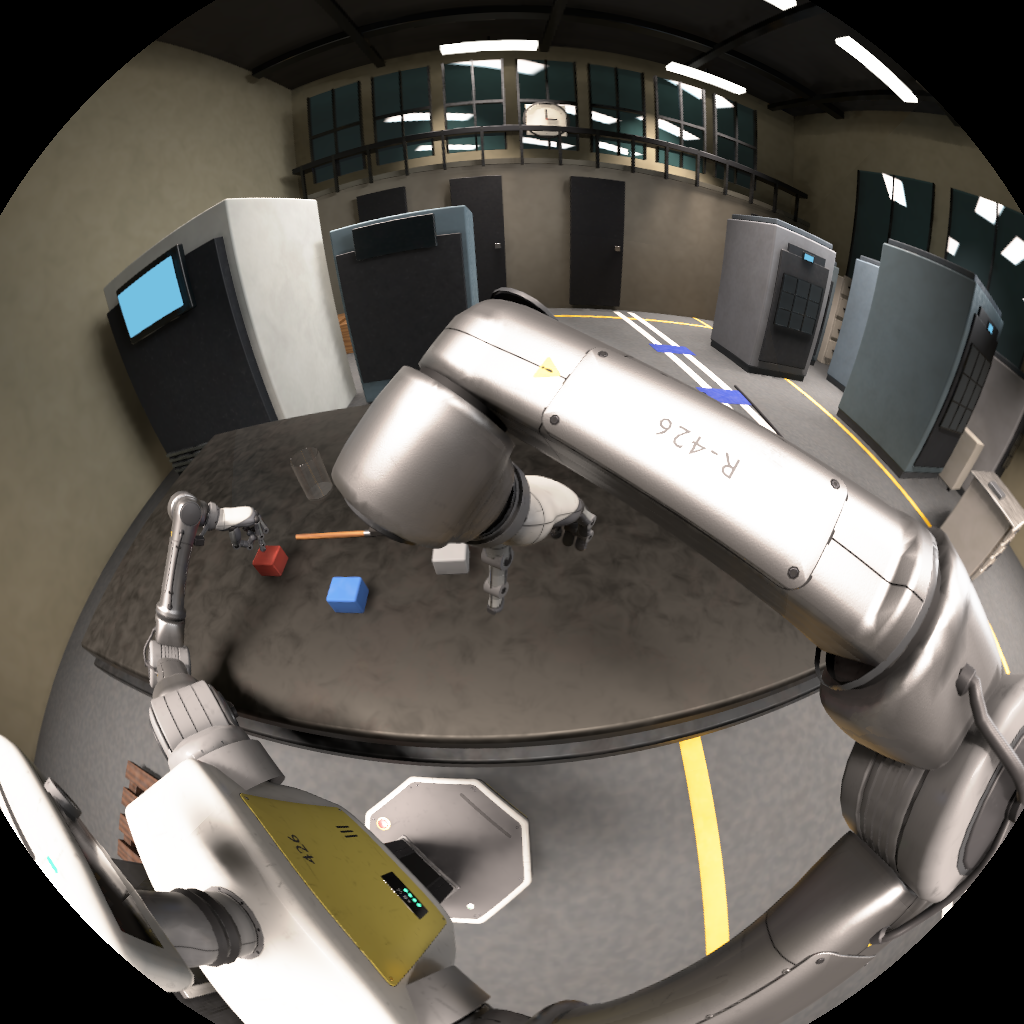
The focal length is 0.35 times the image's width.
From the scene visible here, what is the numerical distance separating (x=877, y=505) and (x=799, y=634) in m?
0.798

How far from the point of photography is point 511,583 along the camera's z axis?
2.500 ft

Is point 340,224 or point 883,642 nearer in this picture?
point 883,642

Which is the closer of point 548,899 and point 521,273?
point 548,899

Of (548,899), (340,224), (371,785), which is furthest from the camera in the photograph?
(340,224)

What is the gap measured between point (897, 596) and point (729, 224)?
236.28 inches

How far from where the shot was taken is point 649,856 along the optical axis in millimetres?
807

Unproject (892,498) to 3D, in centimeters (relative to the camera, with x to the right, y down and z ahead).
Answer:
(375.9, -13.3, 207.2)

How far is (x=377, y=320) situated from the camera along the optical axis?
2.715 m

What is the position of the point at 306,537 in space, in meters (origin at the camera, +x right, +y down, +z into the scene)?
(-0.560, 0.070, 0.861)

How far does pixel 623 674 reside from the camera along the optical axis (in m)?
0.599

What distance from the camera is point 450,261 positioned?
2.411 metres

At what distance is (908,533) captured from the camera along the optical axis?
66 millimetres

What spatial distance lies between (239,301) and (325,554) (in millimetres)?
2095

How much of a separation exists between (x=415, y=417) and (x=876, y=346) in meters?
5.125

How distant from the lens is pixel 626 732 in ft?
1.807

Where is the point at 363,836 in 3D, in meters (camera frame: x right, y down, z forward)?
(-0.187, 0.409, 0.289)

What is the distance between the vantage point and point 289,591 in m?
0.749

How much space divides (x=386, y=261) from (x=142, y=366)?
2.258m

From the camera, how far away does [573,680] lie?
1.964ft

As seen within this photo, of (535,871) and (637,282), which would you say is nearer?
(535,871)

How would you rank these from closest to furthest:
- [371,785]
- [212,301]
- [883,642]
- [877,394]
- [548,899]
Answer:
[883,642] < [548,899] < [371,785] < [212,301] < [877,394]

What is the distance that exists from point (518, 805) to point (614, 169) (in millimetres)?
8069
